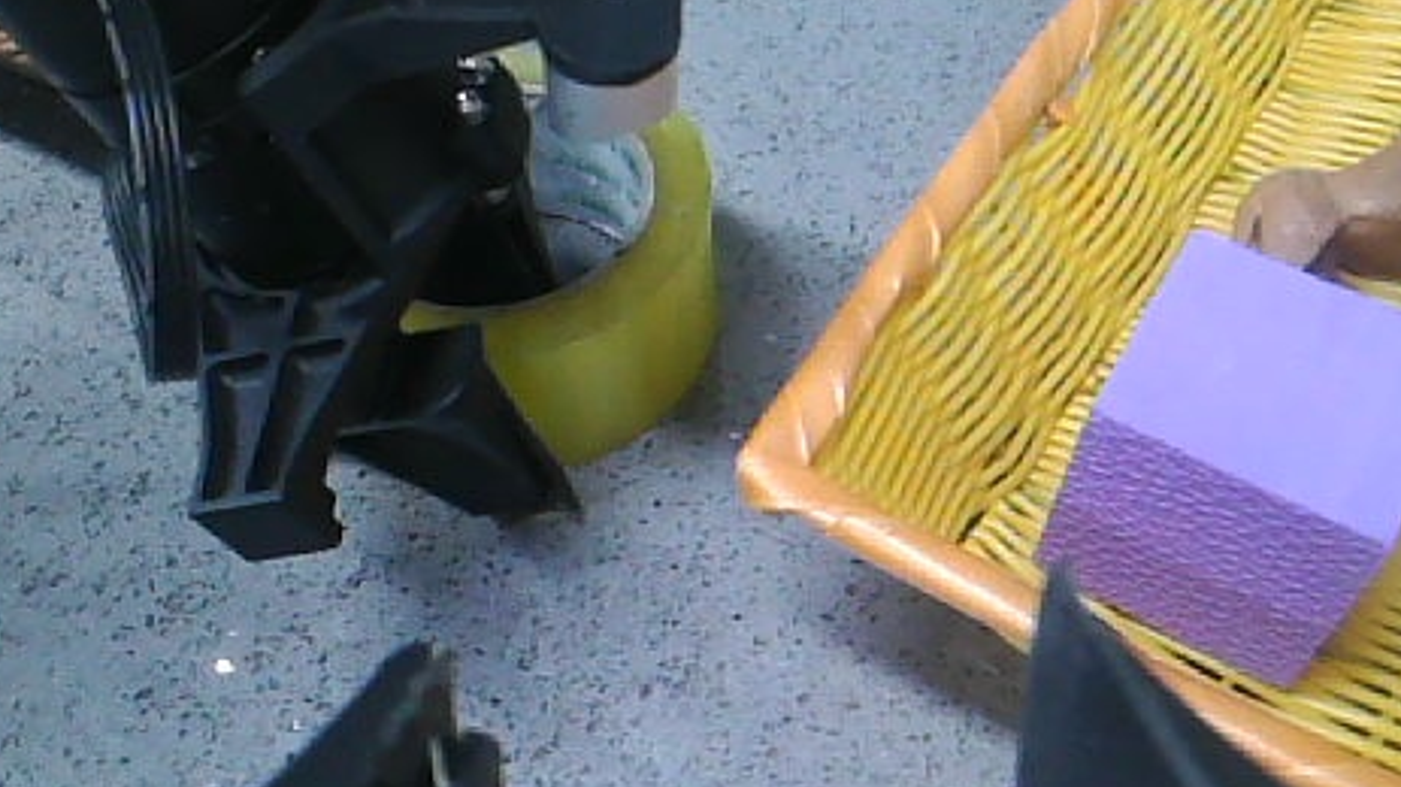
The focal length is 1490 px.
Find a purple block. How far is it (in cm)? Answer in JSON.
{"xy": [1245, 476], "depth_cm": 28.5}
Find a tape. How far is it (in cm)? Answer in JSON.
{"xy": [597, 355], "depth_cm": 35.3}
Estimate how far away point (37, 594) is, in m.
0.360
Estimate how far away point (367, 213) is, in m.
0.275
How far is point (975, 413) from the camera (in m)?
0.345
